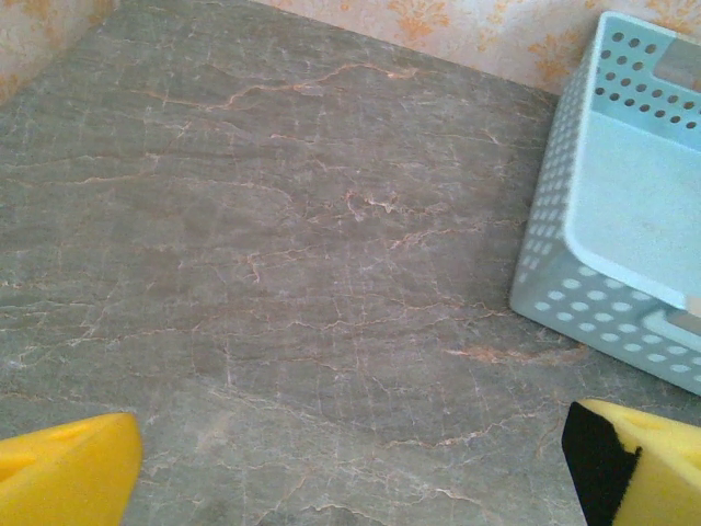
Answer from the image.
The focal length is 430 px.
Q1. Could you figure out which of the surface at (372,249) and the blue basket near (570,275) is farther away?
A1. the surface at (372,249)

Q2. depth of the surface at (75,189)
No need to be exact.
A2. around 0.29 m

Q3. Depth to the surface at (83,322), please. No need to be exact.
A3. around 0.24 m

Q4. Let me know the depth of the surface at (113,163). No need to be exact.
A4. around 0.30 m

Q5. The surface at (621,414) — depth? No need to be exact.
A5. around 0.08 m

